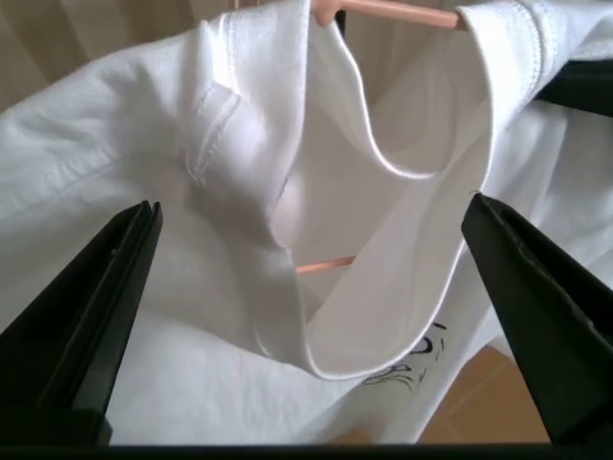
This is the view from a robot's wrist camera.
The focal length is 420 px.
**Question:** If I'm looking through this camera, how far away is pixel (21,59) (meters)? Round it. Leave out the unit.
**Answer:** 0.65

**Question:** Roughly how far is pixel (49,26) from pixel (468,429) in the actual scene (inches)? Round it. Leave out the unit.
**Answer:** 54

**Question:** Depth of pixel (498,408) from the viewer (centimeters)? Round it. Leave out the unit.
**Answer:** 124

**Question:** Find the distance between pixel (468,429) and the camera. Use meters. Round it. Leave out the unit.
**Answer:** 1.21

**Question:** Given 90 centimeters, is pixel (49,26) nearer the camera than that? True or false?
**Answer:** True.

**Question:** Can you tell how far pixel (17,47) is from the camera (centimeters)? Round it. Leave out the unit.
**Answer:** 64

